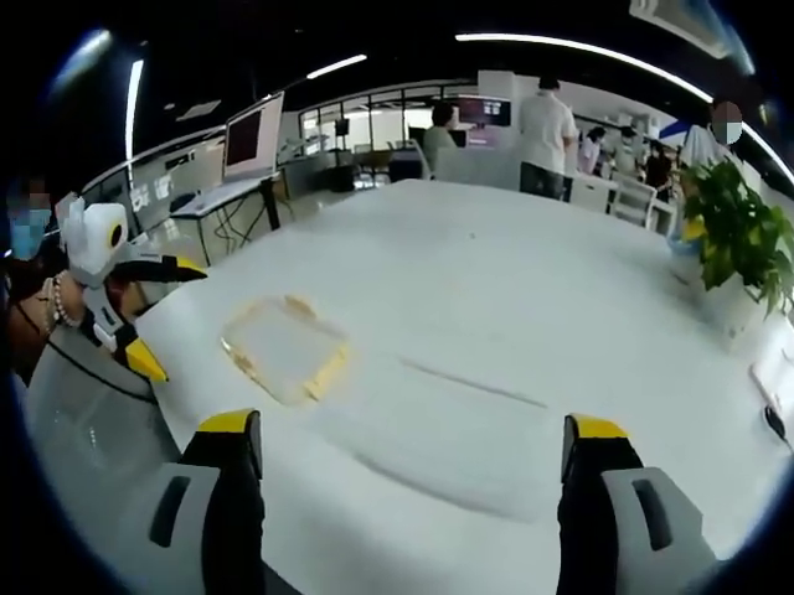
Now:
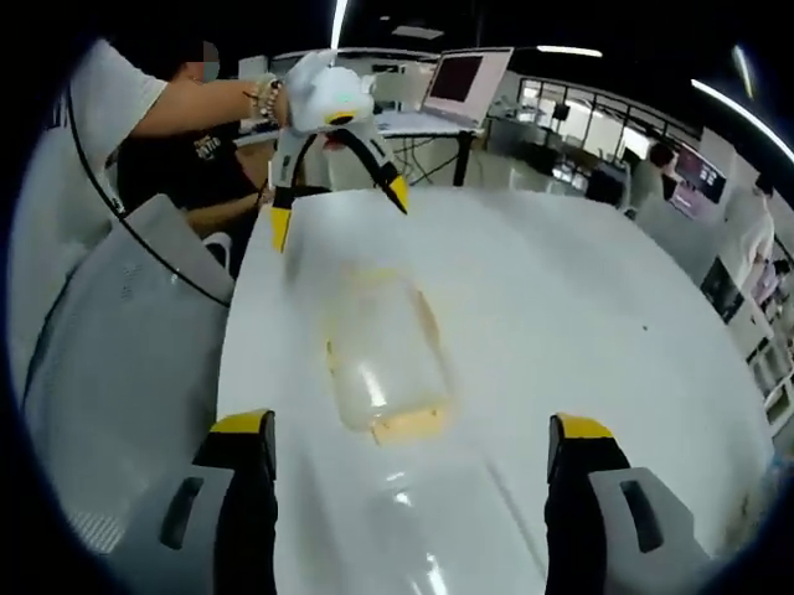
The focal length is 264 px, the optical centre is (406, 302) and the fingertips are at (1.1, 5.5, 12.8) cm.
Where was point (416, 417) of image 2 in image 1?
[331, 364]
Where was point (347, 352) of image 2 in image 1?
[257, 362]
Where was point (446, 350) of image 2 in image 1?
[327, 321]
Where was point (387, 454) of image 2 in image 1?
[328, 403]
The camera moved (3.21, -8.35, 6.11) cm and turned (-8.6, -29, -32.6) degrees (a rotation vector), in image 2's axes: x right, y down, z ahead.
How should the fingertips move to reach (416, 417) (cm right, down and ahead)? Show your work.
Match in image 1: (331, 364)
Lens distortion: small
Without the rotation = (331, 364) rotated by (8.6, 29, 32.6) degrees = (451, 312)
Parallax in y = 312 - 417 = -105 px
Pixels from centre = 312 - 302 = 10 px
Depth = (focal length * move down - pixels from centre * move ahead) / parallax = (264 * (-8.35) - 10 * 6.11) / (-105) = (-2204.4 - 61.1) / (-105) = -2265.5 / (-105) = 21.6 cm
Right of the camera ≈ 0.9 cm
Down from the camera ≈ 10.0 cm
From the fingertips = (right, down, depth) - fingertips = (0.9, 10.0, 21.6) - (1.1, 5.5, 12.8) = (-0.2, 4.5, 8.8) cm
Is that point where the fingertips would close? no
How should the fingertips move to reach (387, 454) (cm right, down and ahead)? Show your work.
Match in image 1: (328, 403)
Lens distortion: too large to triangulate
Depth ≈ 18.5 cm
Right of the camera ≈ -1.5 cm
Down from the camera ≈ 12.1 cm
From the fingertips = (right, down, depth) - fingertips = (-1.5, 12.1, 18.5) - (1.1, 5.5, 12.8) = (-2.6, 6.6, 5.7) cm
Is that point where the fingertips would close? no
